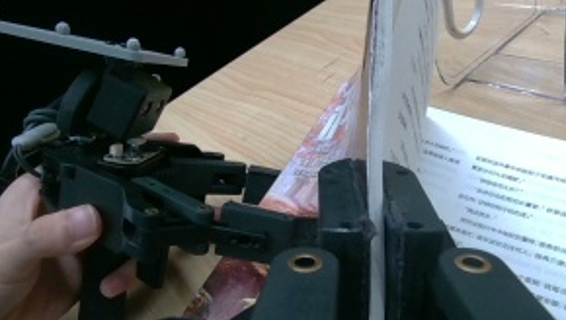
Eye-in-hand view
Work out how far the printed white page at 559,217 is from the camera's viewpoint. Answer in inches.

The depth of the printed white page at 559,217 is 7.6 in.

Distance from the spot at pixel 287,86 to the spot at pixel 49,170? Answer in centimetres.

Between the spot at pixel 49,170 and the spot at pixel 287,86, the distance is 25.6 cm.

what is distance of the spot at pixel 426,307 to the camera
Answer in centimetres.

Measured from the camera, the spot at pixel 426,307 is 7.6 cm away.

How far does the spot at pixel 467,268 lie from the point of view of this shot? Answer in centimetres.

Seen from the camera, the spot at pixel 467,268 lies at a depth of 6.8 cm.

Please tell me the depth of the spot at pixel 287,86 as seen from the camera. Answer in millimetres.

The distance from the camera to the spot at pixel 287,86 is 420 mm.

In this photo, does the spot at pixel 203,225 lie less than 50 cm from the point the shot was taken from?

yep

